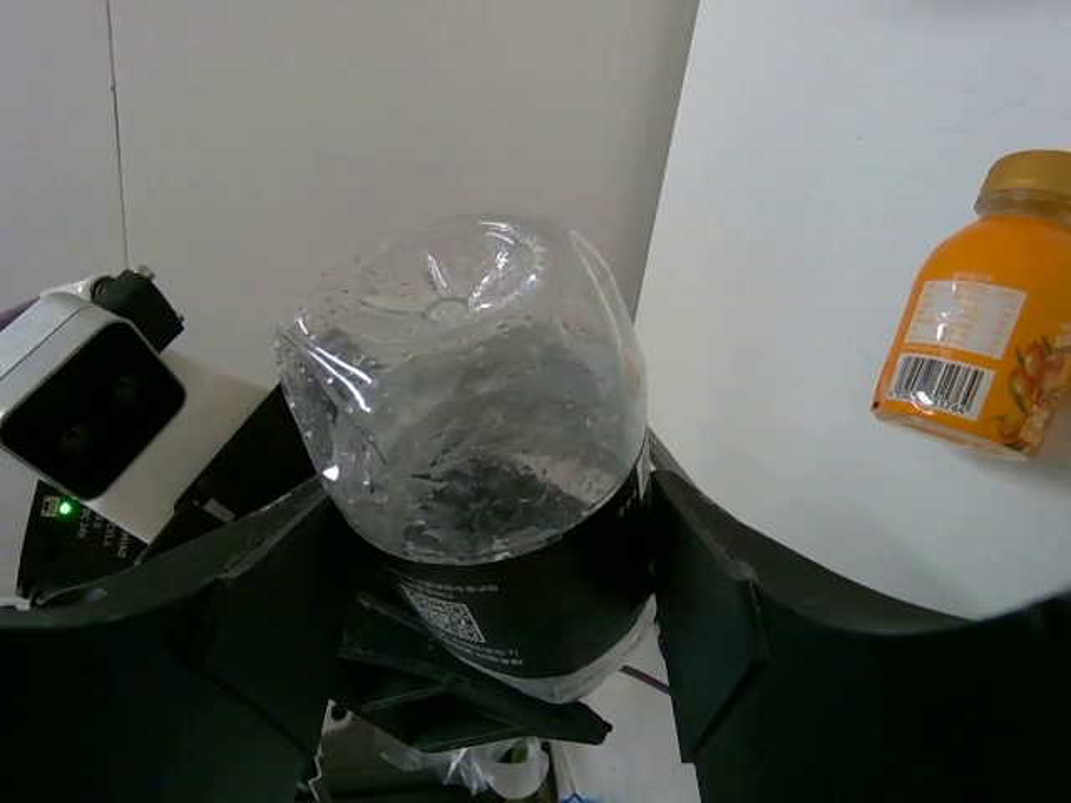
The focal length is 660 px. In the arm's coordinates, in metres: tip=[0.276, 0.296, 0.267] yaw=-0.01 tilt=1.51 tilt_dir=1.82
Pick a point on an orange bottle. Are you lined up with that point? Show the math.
Orange bottle: pixel (976, 375)
Going straight down, the gripper lands: right of the image
Error right in the image ≈ -0.023 m
Error up in the image ≈ 0.061 m
Image right, in the arm's axes = (cos(yaw), sin(yaw)) = (cos(-0.01), sin(-0.01)) = (1.000, -0.010)
Image up, in the arm's axes = (-sin(yaw), cos(yaw)) = (0.010, 1.000)
Move = error right × image right + error up × image up = -0.023 × (1.000, -0.010) + 0.061 × (0.010, 1.000) = (-0.022, 0.061) m
Goal = tip + move = (0.276, 0.296) + (-0.022, 0.061) = (0.254, 0.357) m
Length of the move = √((-0.022)² + 0.061²) = 0.065 m
Lined up (within 0.02 m)? 0.065 ≥ 0.02, so no
